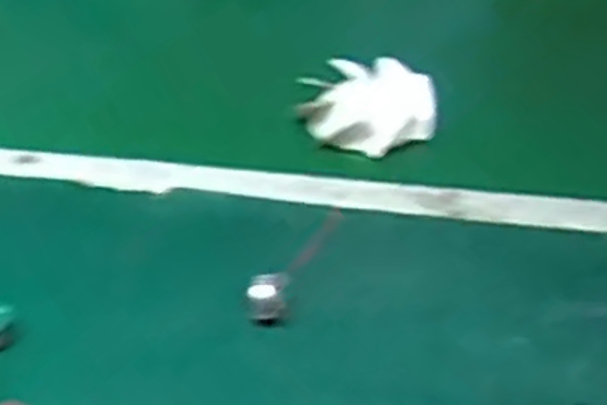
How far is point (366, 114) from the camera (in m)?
0.834
